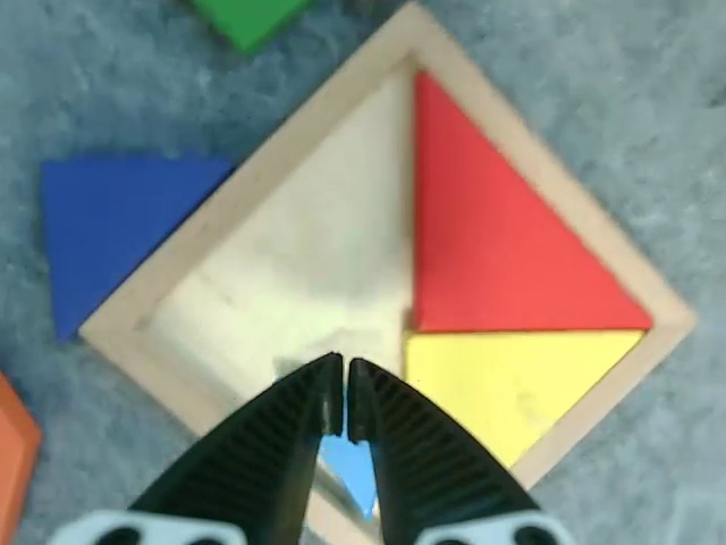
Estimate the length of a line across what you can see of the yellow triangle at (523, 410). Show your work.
Real size ≈ 3.5 cm
Edges: (523, 331), (524, 454)
Size in pixels = √((524 - 523)² + (454 - 331)²) = 123 px
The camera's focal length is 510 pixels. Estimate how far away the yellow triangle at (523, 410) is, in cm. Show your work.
Distance = focal length · real size / size in pixels = 510 · 3.5 / 123 = 14.5 cm
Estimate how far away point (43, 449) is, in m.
0.139
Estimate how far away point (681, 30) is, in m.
0.147
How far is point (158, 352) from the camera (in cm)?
13.4
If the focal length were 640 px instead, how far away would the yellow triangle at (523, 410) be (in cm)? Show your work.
Distance = focal length · real size / size in pixels = 640 · 3.5 / 123 = 18.2 cm
